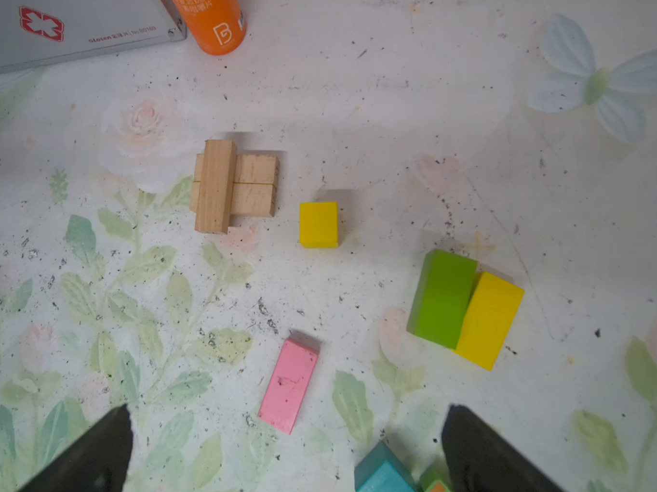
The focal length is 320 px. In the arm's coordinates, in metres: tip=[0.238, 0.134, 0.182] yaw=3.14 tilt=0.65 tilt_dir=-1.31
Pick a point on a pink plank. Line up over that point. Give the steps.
Pink plank: at (295, 366)
Where the gripper would land: (326, 341)
Gap right in the picture ≈ -0.024 m
Gap up in the picture ≈ -0.016 m
Picture right, in the arm's axes = (cos(yaw), sin(yaw)) = (cos(3.14), sin(3.14)) = (-1.000, 0.002)
Picture up, in the arm's axes = (-sin(yaw), cos(yaw)) = (-0.002, -1.000)
Move = gap right × picture right + gap up × picture up = -0.024 × (-1.000, 0.002) + (-0.016) × (-0.002, -1.000) = (0.024, 0.016) m
Goal = tip + move = (0.238, 0.134) + (0.024, 0.016) = (0.262, 0.150) m
Distance to move = √(0.024² + 0.016²) = 0.029 m
Lined up before the move (within 0.02 m)? 0.029 ≥ 0.02, so no
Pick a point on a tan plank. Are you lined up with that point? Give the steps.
Tan plank: at (218, 170)
Where the gripper would land: (326, 341)
Gap right in the picture ≈ -0.086 m
Gap up in the picture ≈ 0.133 m
Picture right, in the arm's axes = (cos(yaw), sin(yaw)) = (cos(3.14), sin(3.14)) = (-1.000, 0.002)
Picture up, in the arm's axes = (-sin(yaw), cos(yaw)) = (-0.002, -1.000)
Move = gap right × picture right + gap up × picture up = -0.086 × (-1.000, 0.002) + 0.133 × (-0.002, -1.000) = (0.086, -0.133) m
Goal = tip + move = (0.238, 0.134) + (0.086, -0.133) = (0.324, 0.001) m
Distance to move = √(0.086² + (-0.133)²) = 0.158 m
Lined up (within 0.02 m)? 0.158 ≥ 0.02, so no
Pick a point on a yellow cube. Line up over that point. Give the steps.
Yellow cube: at (317, 214)
Where the gripper would land: (326, 341)
Gap right in the picture ≈ -0.003 m
Gap up in the picture ≈ 0.093 m
Picture right, in the arm's axes = (cos(yaw), sin(yaw)) = (cos(3.14), sin(3.14)) = (-1.000, 0.002)
Picture up, in the arm's axes = (-sin(yaw), cos(yaw)) = (-0.002, -1.000)
Move = gap right × picture right + gap up × picture up = -0.003 × (-1.000, 0.002) + 0.093 × (-0.002, -1.000) = (0.003, -0.093) m
Goal = tip + move = (0.238, 0.134) + (0.003, -0.093) = (0.241, 0.041) m
Distance to move = √(0.003² + (-0.093)²) = 0.093 m
Lined up before the move (within 0.02 m)? 0.093 ≥ 0.02, so no
